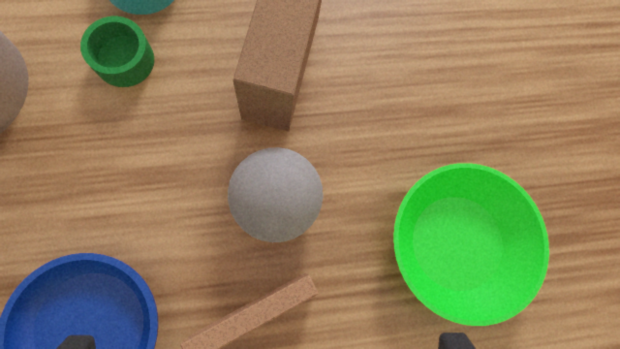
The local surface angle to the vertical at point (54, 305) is 90°.
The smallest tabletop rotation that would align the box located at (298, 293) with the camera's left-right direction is 28°.
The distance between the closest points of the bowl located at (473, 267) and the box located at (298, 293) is 2.0 inches.
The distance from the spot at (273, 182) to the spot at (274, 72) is 2.3 inches.
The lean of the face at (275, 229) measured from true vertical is 37°.
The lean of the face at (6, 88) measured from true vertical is 3°.
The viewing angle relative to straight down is 13°.
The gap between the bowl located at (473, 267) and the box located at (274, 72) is 3.3 inches.
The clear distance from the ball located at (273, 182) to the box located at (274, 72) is 0.8 inches.
